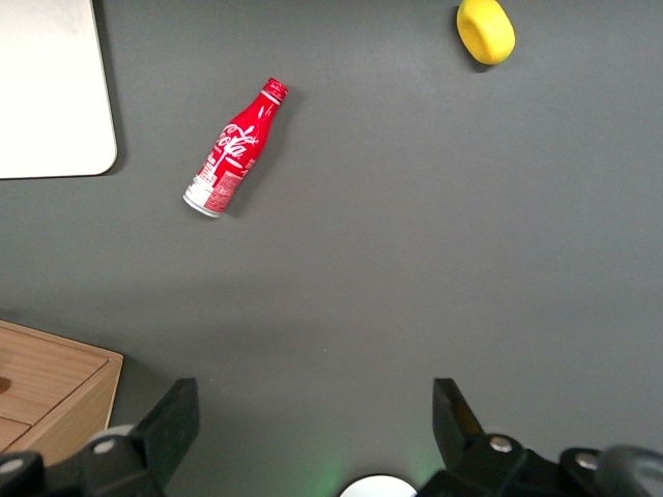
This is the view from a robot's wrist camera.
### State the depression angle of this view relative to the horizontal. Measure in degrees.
77

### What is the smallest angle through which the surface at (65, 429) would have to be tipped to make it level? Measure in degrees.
87

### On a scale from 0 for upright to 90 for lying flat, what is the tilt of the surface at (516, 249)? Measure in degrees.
90

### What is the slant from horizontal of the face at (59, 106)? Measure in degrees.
2

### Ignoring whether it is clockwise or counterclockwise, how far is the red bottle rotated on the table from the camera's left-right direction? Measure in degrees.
55

